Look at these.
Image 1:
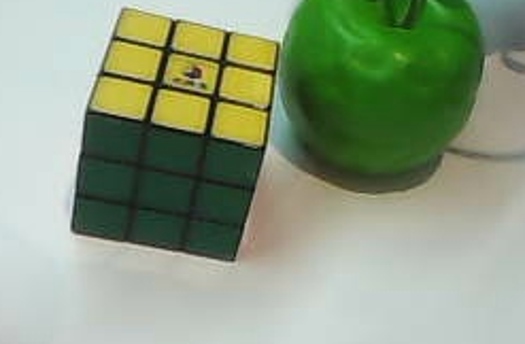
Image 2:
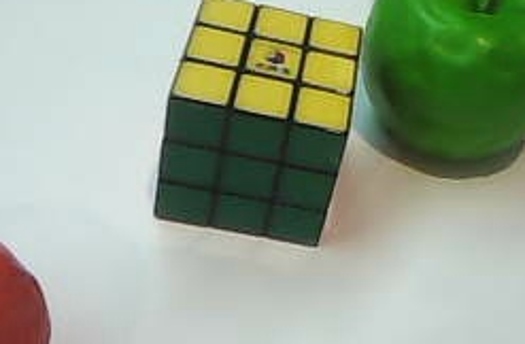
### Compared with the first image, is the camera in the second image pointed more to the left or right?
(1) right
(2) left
(2)

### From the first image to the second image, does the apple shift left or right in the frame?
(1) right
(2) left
(1)

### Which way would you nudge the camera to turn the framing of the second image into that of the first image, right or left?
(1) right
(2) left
(1)

